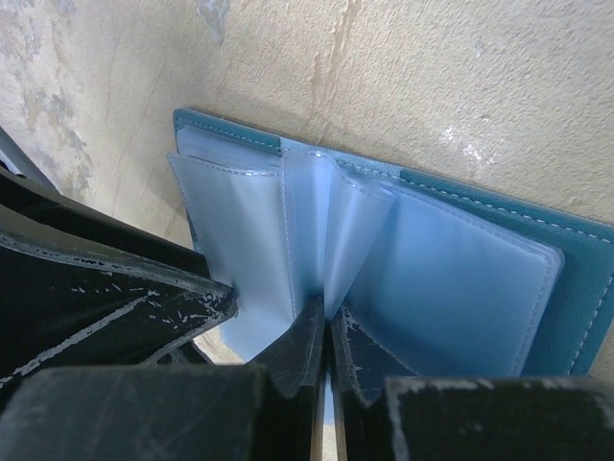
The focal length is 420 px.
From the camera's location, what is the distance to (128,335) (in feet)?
0.458

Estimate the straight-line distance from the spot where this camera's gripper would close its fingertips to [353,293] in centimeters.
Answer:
1.7

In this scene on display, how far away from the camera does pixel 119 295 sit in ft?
0.441

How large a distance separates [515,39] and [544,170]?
0.095ft

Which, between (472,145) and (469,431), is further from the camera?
(472,145)

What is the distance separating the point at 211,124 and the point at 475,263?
10.8cm

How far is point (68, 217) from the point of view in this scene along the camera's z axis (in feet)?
0.470

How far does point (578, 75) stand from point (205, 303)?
129 mm

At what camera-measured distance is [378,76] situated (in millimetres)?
109

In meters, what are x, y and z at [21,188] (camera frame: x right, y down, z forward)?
(-0.089, -0.013, 0.136)

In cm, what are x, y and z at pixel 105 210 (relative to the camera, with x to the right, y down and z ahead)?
(-12.3, -1.2, 26.2)

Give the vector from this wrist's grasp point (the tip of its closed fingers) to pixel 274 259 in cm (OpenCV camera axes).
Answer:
(-1.9, -1.8, 0.2)

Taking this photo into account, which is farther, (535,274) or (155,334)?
(155,334)

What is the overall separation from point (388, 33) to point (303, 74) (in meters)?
0.031

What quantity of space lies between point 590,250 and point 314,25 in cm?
9.2

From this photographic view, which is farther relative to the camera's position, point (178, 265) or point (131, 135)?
point (131, 135)

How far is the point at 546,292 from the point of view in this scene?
94 millimetres

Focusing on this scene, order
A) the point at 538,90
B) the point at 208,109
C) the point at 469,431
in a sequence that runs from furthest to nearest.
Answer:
the point at 208,109, the point at 538,90, the point at 469,431

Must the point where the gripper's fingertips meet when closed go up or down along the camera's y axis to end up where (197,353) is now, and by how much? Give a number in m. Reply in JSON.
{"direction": "down", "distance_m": 0.046}

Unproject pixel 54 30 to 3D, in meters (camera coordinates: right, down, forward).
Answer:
(-0.127, -0.101, 0.218)

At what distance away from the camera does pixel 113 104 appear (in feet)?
0.678

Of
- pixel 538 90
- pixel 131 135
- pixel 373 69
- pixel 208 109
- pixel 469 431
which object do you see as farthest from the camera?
pixel 131 135

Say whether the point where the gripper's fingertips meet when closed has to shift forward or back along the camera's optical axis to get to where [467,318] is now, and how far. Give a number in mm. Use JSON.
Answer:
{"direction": "back", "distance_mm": 37}

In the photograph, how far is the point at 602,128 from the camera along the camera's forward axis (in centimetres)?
8.0

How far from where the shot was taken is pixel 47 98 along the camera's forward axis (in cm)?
25.5

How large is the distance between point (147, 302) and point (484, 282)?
105 mm

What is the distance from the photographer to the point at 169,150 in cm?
19.0
